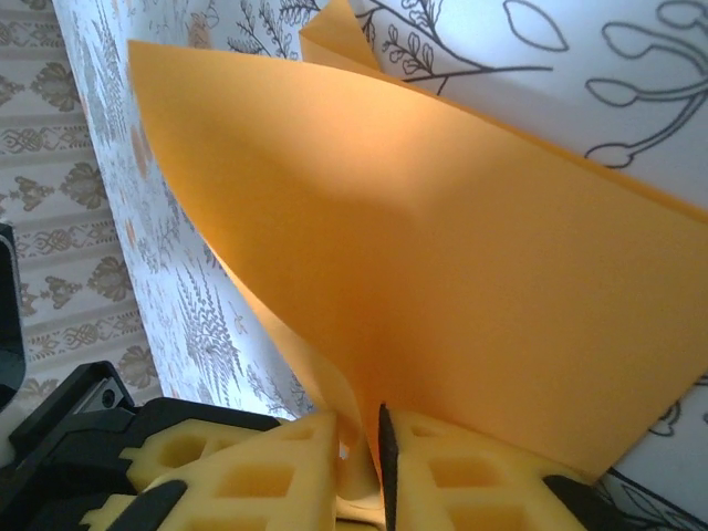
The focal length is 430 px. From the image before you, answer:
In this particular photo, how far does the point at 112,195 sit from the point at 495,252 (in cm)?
60.1

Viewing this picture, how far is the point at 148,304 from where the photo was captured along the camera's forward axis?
1.672 ft

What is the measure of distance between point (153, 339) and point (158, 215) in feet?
1.063

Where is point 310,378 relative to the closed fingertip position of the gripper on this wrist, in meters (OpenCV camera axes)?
(-0.012, -0.011, 0.002)

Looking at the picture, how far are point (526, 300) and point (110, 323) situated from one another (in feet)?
2.327

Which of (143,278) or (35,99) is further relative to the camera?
(35,99)

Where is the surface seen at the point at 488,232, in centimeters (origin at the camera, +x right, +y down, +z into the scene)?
(1.9, -0.5, 6.2)

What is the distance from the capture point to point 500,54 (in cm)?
6.0

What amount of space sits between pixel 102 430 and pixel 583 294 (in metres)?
0.118

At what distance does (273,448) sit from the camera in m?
0.072

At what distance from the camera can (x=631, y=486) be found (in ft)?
0.198

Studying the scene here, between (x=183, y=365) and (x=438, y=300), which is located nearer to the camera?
(x=438, y=300)

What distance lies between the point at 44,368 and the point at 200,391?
0.400m

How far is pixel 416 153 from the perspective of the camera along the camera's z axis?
68 mm

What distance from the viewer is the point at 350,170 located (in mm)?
79

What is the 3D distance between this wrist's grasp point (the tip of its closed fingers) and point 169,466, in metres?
0.053

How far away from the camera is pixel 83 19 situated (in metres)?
0.382

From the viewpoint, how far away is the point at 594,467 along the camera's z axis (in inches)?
2.45

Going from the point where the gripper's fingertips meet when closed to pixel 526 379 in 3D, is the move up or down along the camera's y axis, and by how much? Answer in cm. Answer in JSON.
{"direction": "up", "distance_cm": 1.9}

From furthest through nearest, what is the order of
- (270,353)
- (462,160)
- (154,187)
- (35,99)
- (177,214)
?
(35,99) > (154,187) > (177,214) > (270,353) > (462,160)

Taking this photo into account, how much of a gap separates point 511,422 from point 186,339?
321mm

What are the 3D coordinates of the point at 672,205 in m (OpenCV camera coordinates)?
(0.035, -0.007, 0.047)

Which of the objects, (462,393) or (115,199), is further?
(115,199)

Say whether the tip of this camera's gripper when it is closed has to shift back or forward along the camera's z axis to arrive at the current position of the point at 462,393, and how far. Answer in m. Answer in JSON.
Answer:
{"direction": "back", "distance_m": 0.021}

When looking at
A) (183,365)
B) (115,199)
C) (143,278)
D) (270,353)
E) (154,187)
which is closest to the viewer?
(270,353)

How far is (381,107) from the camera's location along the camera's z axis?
0.071 m

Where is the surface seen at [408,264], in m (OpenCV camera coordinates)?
(0.009, 0.000, 0.074)
